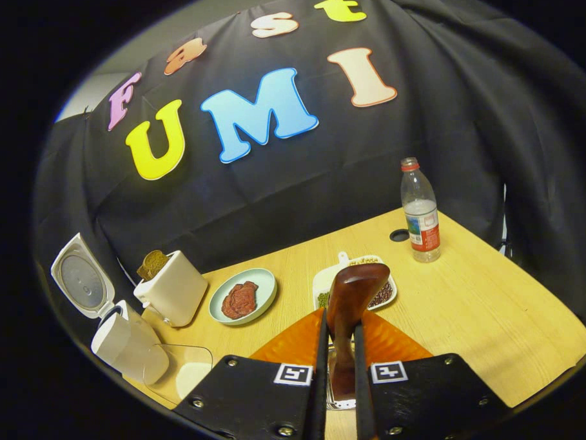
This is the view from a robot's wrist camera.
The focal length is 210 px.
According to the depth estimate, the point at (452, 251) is 317 mm from the camera.
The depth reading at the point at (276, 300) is 440 mm.
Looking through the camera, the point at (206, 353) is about 349 mm away.
